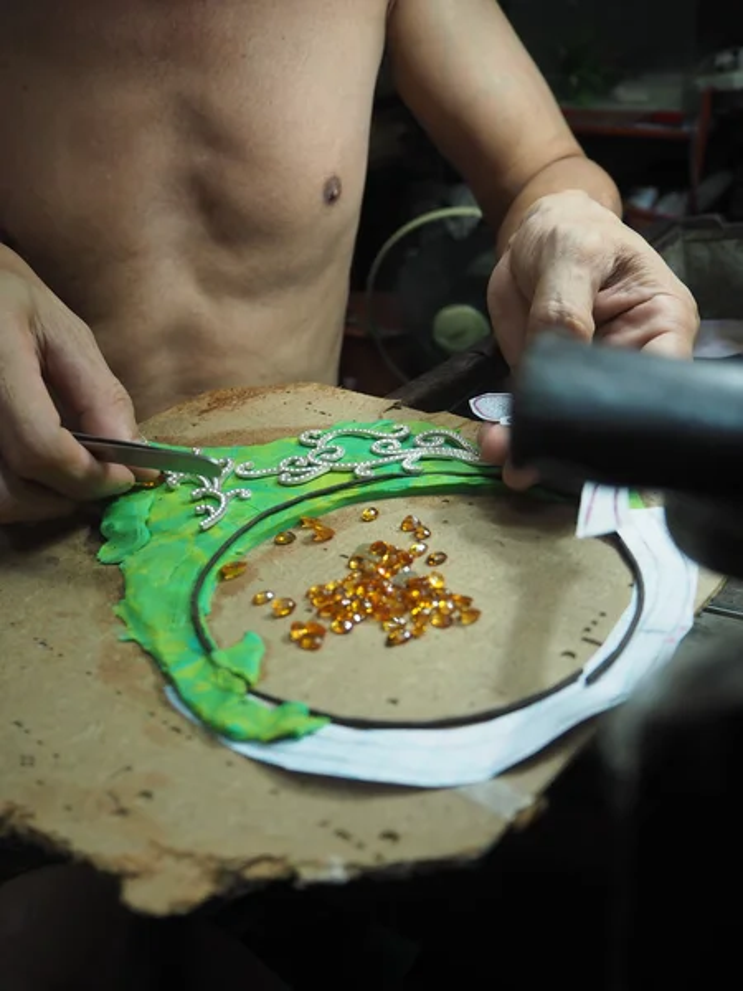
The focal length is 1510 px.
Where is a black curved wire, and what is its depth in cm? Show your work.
Pixel: (405, 724)
Edge pixels: (197, 582), (613, 661)
Span in the image = sqrt((613 - 197)**2 + (661 - 582)**2) = 423 px
Actual span ~ 14.9 cm
Distance from the camera = focal length * actual span / span in the image = 1510 * 14.9 / 423 = 53.2 cm
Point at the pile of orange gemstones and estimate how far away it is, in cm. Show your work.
Pixel: (378, 592)
Edge pixels: (255, 603), (468, 597)
Span in the image = sqrt((468 - 255)**2 + (603 - 597)**2) = 213 px
Actual span ~ 7.7 cm
Distance from the camera = focal length * actual span / span in the image = 1510 * 7.7 / 213 = 54.6 cm
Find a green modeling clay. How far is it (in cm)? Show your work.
Pixel: (241, 521)
Edge pixels: (142, 646), (430, 425)
Span in the image = sqrt((430 - 142)**2 + (646 - 425)**2) = 363 px
Actual span ~ 14.4 cm
Distance from the camera = focal length * actual span / span in the image = 1510 * 14.4 / 363 = 59.9 cm
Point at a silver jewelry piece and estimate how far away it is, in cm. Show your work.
Pixel: (327, 463)
Edge pixels: (169, 486), (469, 443)
Span in the image = sqrt((469 - 169)**2 + (486 - 443)**2) = 303 px
Actual span ~ 12.6 cm
Distance from the camera = focal length * actual span / span in the image = 1510 * 12.6 / 303 = 62.8 cm
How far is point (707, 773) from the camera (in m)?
0.455
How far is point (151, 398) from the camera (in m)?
0.744
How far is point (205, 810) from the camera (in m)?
0.477
